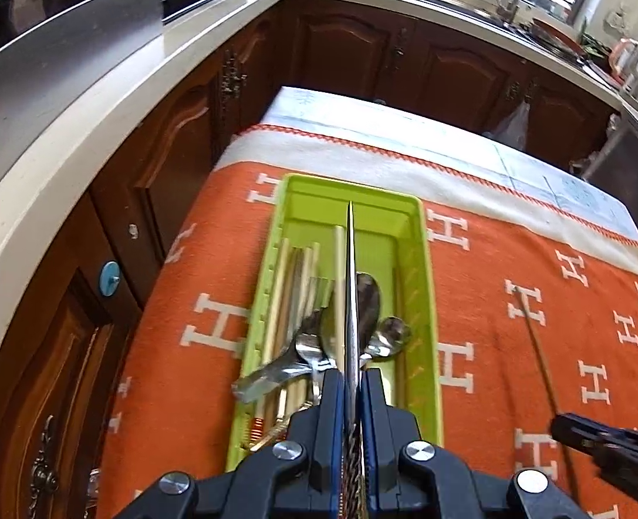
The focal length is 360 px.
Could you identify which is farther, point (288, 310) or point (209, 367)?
point (288, 310)

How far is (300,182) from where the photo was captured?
301mm

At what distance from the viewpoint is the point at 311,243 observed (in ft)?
1.012

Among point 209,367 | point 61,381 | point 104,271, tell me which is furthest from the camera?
point 104,271

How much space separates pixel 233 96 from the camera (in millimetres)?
625

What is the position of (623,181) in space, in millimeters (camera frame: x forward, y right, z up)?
(796, 917, 265)

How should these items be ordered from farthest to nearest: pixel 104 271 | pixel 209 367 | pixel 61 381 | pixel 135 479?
pixel 104 271 → pixel 61 381 → pixel 209 367 → pixel 135 479

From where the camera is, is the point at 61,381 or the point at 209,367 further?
the point at 61,381

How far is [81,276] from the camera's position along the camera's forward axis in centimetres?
28.3

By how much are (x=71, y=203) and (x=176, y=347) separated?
136 mm

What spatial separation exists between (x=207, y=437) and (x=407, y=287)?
0.185 m

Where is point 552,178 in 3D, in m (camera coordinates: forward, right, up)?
(0.489, 0.374, 0.139)

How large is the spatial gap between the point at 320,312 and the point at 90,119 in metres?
0.243

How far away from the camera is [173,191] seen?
1.579 ft

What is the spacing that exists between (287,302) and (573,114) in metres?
1.154

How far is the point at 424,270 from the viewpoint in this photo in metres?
0.255

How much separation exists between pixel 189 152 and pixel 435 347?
18.10 inches

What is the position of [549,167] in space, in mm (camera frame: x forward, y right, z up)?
(509, 385, 165)

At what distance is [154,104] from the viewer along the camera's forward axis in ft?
1.040

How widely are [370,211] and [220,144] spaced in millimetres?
441

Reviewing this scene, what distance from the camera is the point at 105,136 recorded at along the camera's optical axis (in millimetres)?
248

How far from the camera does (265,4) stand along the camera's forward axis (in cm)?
59.5

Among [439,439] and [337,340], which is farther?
[337,340]
